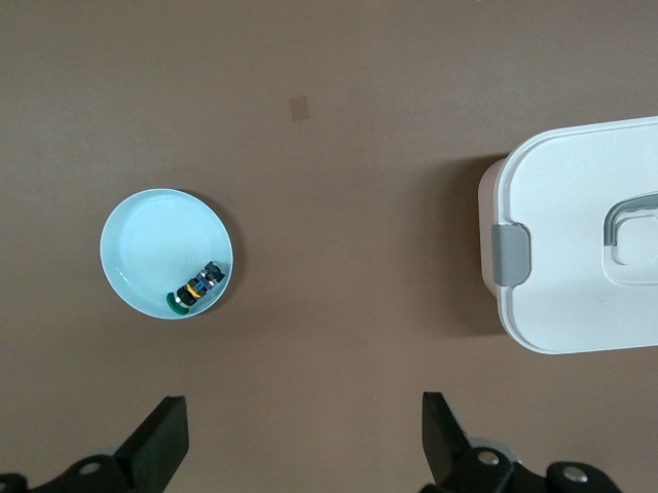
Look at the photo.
Give me the range from the camera to point (151, 349).
A. 0.970 meters
B. 0.597 meters
B. 0.597 meters

Find the distance between point (365, 200) and the camera.
A. 0.308 meters
B. 0.553 meters
B. 0.553 meters

How far is point (642, 138) from where the picture was taken?
A. 0.383 meters
B. 0.219 meters
C. 0.670 meters
D. 1.173 meters
A. 0.383 meters

Point (148, 38): more than 0.7 meters from the lens or not?
A. No
B. Yes
A. No

distance from camera to point (544, 228)?
A. 0.404 meters
B. 0.122 meters
C. 0.271 meters
D. 0.182 meters
A. 0.404 meters

If you measured straight from point (602, 298) to point (365, 200) with a ruler, what would you get?
A. 0.138 meters
B. 0.300 meters
B. 0.300 meters

